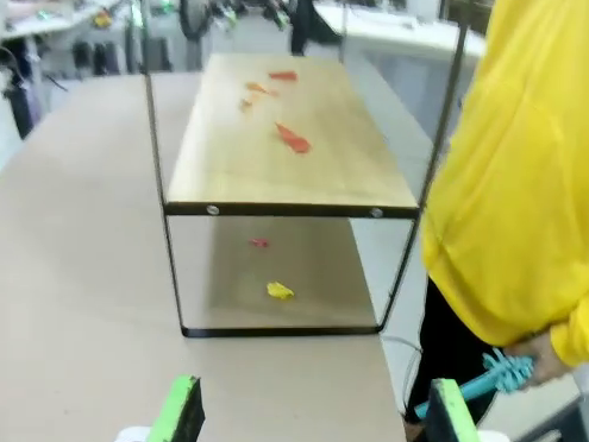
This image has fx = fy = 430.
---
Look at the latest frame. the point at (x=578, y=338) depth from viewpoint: 43.9 cm
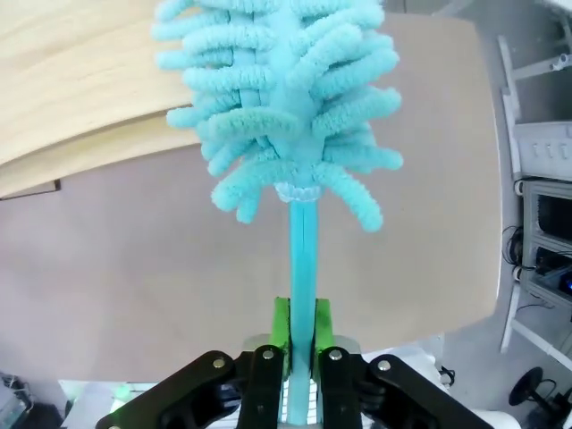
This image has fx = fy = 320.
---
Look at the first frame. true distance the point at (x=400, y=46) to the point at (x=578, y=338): 144.6 cm
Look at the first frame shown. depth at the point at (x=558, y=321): 48.4 cm
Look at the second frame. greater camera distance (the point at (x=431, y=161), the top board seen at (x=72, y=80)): the point at (x=431, y=161)
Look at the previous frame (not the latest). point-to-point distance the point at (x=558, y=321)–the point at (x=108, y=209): 63.5 cm
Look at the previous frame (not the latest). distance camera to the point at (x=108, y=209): 56.8 cm
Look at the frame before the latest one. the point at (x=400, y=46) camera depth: 160.7 cm
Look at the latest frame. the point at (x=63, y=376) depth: 53.1 cm
